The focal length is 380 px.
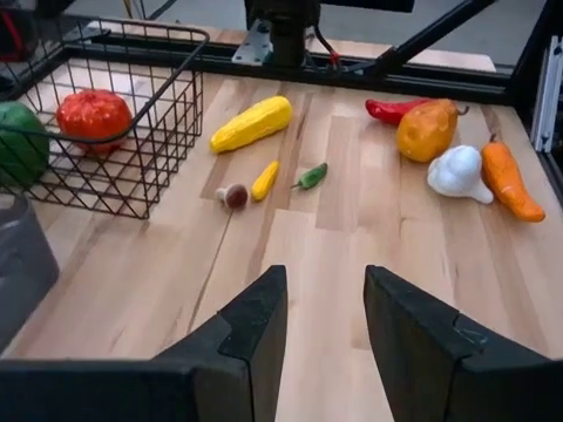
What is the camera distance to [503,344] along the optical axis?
0.202ft

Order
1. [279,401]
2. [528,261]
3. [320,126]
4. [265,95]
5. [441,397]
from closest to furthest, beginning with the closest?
[441,397] → [279,401] → [528,261] → [320,126] → [265,95]

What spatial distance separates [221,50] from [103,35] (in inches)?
8.08

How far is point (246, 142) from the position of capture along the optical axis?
0.48 metres

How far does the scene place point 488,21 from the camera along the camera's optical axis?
8.670 feet

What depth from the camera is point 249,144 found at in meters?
0.49

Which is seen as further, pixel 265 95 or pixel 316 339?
pixel 265 95

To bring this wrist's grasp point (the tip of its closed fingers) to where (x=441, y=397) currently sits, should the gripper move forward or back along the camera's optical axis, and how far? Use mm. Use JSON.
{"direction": "back", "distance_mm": 48}

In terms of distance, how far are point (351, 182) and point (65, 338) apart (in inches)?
12.59

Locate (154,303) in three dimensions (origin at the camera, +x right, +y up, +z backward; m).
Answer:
(-0.110, -0.080, -0.330)

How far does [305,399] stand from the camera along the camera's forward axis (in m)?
0.28

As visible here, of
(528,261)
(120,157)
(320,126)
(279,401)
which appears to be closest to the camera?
(279,401)

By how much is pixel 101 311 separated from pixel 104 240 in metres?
0.08

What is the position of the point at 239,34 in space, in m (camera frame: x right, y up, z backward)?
(-0.077, 0.330, -0.712)

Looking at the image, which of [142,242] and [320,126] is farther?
[320,126]

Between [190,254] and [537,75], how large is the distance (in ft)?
1.72

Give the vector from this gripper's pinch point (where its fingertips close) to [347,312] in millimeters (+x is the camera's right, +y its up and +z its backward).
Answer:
(44, -68, -218)

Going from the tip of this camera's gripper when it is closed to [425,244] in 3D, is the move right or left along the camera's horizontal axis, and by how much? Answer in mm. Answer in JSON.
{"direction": "right", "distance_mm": 133}

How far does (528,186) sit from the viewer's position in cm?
44.2

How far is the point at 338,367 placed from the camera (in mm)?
293

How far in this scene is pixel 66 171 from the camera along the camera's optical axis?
0.44m

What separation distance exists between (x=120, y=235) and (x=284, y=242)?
0.537ft

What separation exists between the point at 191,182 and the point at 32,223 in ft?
0.56

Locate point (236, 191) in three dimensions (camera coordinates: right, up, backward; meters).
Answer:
(-0.046, 0.020, -0.396)

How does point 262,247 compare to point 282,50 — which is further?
point 282,50

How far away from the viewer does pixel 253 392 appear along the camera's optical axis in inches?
2.42

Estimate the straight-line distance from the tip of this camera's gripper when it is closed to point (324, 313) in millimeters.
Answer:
228
